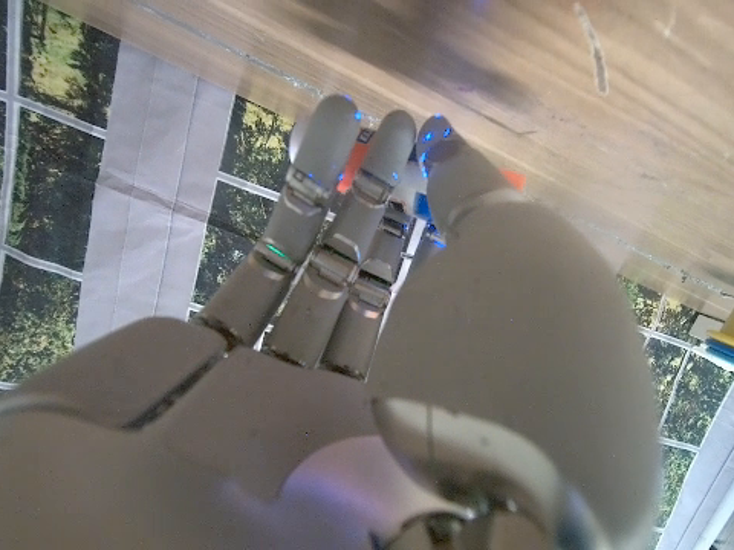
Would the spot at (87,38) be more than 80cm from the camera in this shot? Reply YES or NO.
NO
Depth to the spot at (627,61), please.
The spot at (627,61) sits about 9.0cm away.
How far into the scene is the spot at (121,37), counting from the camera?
46.5cm, roughly.
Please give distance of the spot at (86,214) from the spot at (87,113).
Close to 13.4cm.
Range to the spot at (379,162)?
It's roughly 11.9cm from the lens.
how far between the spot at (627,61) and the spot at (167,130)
They're about 58.9cm apart.
